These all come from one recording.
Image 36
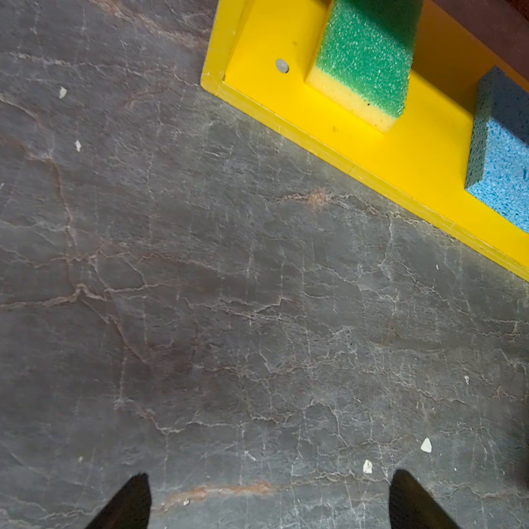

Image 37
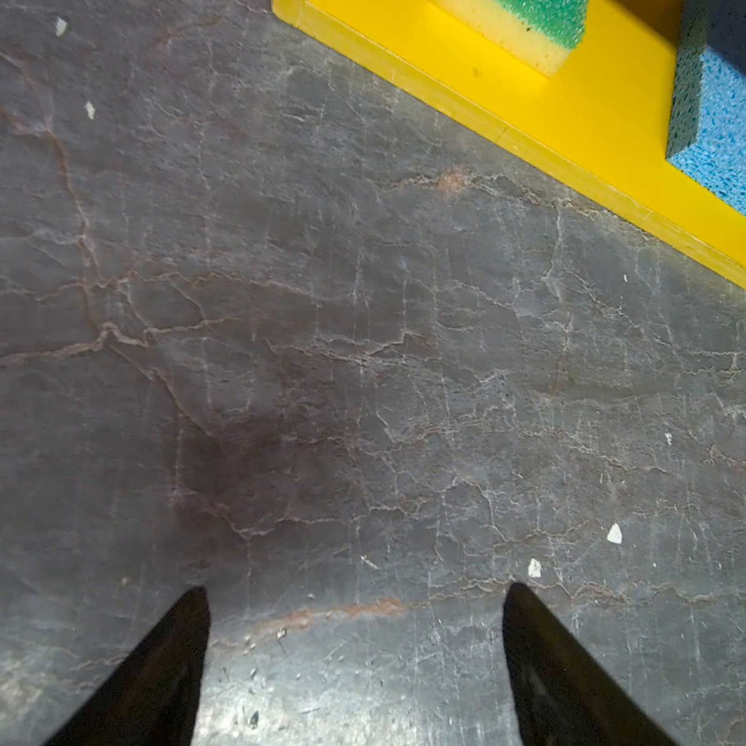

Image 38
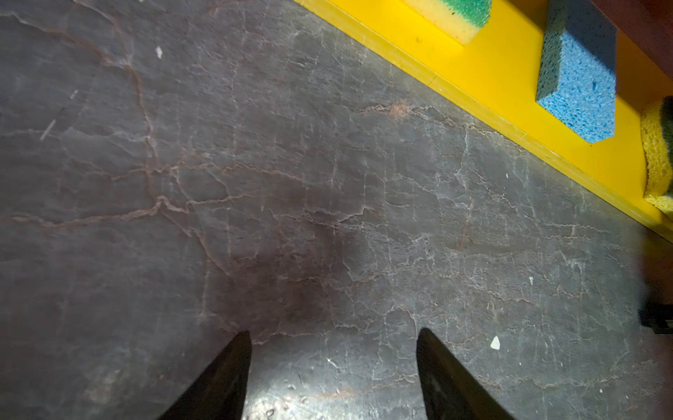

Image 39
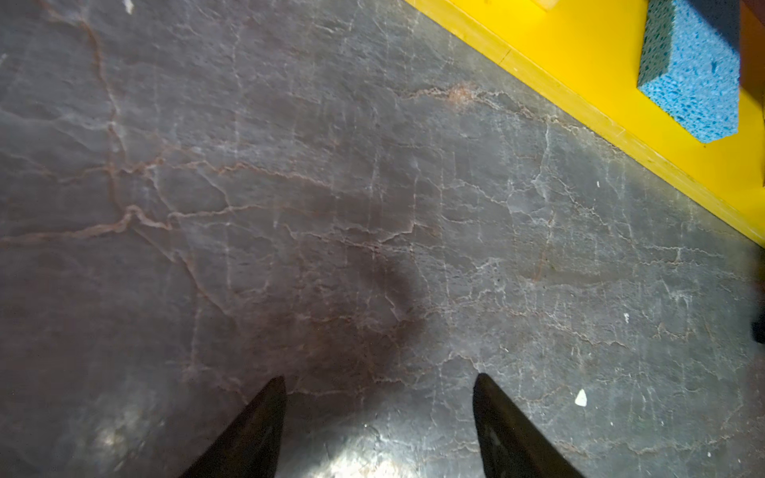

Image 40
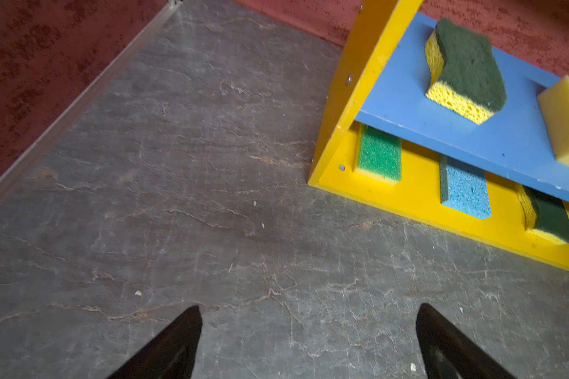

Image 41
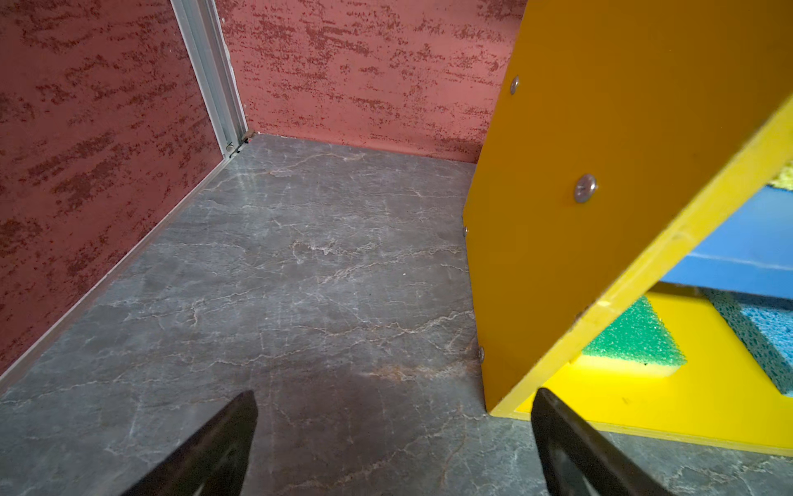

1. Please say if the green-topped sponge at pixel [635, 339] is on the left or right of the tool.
Right.
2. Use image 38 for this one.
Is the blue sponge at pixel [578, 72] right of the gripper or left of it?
Right.
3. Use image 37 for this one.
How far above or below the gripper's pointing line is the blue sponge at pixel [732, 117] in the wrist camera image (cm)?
Up by 10.0 centimetres.
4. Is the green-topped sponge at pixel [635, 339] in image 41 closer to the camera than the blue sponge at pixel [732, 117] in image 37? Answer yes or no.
Yes.
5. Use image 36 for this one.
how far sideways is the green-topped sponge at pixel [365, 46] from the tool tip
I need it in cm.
Right by 6.7 centimetres.
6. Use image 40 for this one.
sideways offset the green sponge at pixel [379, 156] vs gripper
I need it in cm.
Right by 10.7 centimetres.
